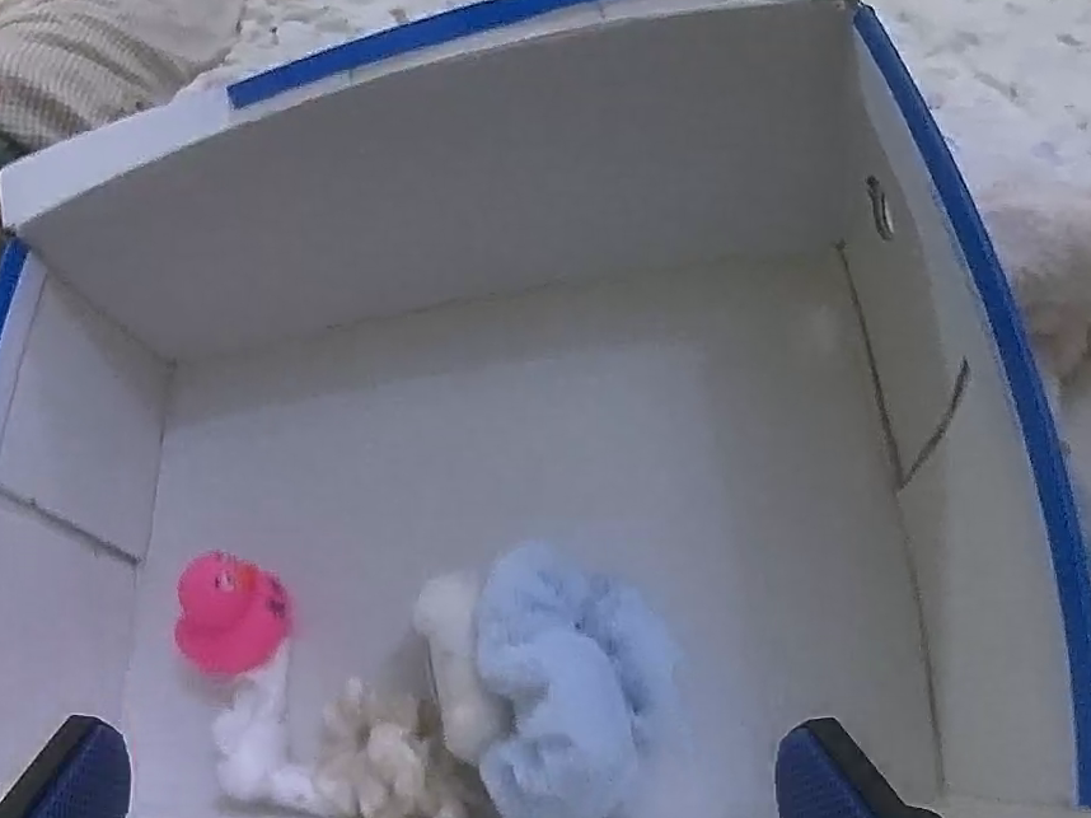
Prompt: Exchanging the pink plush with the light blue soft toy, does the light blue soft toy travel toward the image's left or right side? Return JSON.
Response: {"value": "left"}

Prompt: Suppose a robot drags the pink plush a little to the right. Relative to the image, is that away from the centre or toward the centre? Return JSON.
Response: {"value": "toward the centre"}

